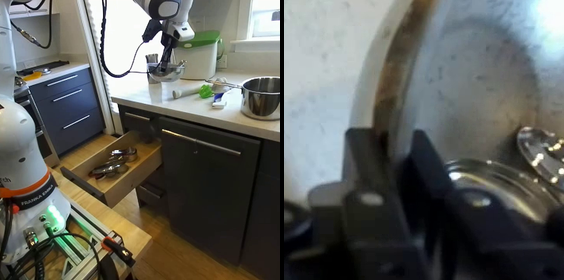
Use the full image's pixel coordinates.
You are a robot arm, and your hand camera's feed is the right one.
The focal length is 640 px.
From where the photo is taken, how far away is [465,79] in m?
0.216

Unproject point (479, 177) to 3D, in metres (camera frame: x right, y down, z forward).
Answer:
(0.017, 0.013, 0.225)

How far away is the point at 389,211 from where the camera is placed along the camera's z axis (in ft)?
0.408

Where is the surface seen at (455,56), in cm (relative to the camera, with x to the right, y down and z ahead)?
(0.9, -2.7, 20.8)

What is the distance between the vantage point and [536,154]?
0.237 meters

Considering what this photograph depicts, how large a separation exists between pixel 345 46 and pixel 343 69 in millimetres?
11

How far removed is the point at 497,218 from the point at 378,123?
0.044 m

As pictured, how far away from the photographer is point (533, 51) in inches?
9.01

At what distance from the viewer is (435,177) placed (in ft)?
0.476

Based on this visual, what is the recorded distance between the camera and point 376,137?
161mm

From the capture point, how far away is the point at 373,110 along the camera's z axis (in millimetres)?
164

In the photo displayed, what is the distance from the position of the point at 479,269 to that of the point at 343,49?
0.220 m

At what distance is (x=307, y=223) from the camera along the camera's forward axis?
4.66 inches

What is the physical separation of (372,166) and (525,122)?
0.339ft
